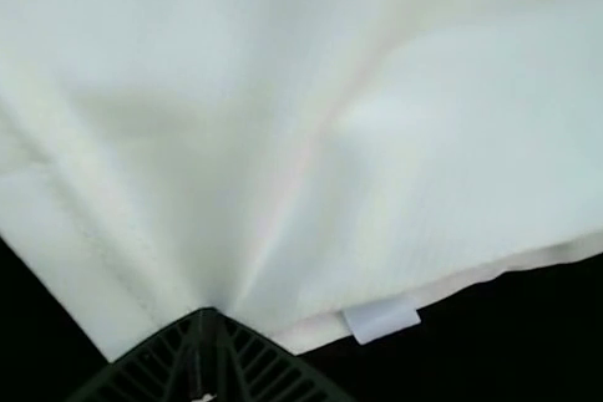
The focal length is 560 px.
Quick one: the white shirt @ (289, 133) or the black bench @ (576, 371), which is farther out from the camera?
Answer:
black bench
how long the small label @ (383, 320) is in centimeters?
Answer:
1.9
